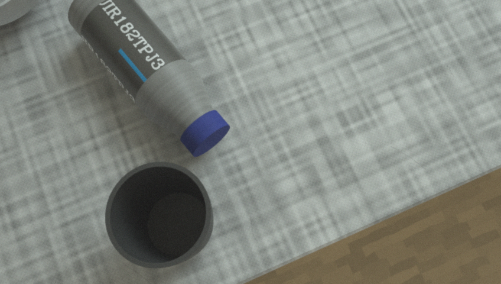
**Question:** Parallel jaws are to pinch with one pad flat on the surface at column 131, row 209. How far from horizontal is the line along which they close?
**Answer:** approximately 3 deg

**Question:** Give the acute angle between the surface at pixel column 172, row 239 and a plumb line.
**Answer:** approximately 90 deg

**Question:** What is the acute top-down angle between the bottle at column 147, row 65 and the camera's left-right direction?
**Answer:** approximately 50 deg

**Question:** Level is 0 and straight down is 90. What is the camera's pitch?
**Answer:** approximately 76 deg

